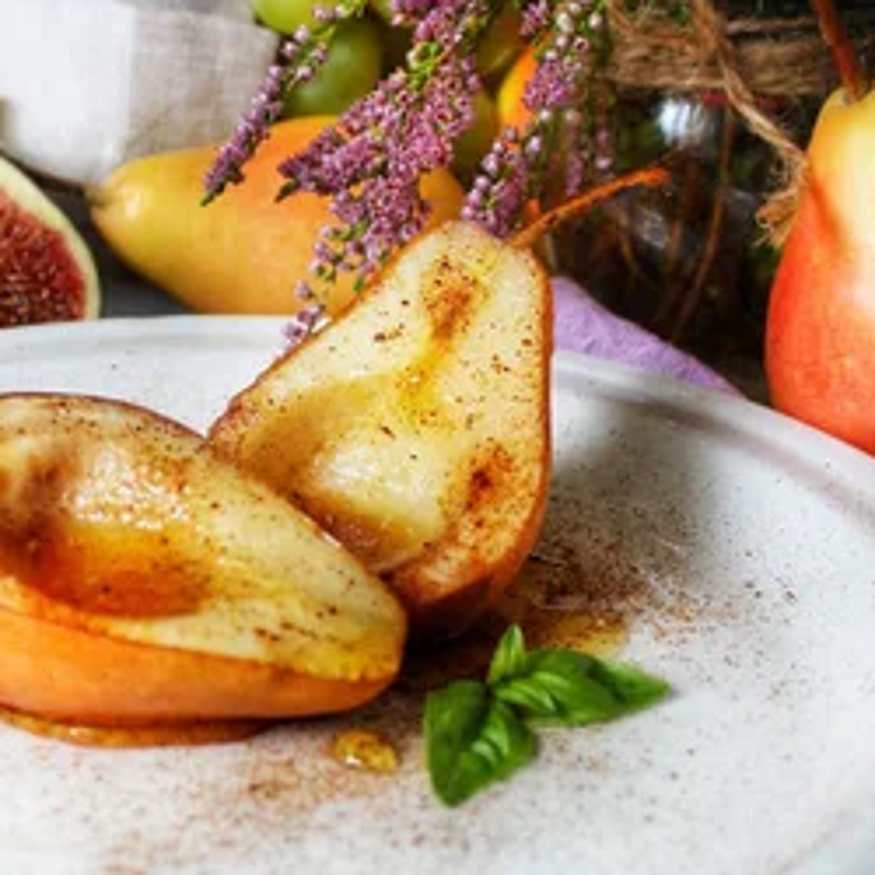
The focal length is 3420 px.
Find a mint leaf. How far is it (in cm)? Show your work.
Pixel: (519, 705)
Edge pixels: (428, 754), (631, 666)
Size in the image = √((631 - 428)² + (754 - 666)²) = 221 px
True size ≈ 3.3 cm
Depth = focal length · true size / size in the image = 3420 · 3.3 / 221 = 51.1 cm
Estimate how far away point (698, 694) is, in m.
0.522
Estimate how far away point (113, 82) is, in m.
0.727
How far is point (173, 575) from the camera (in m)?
0.508
